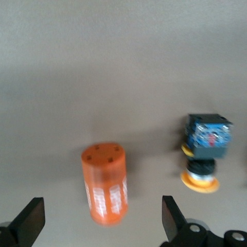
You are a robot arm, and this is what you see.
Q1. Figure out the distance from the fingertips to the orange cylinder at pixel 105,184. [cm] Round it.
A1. Distance is 3 cm.

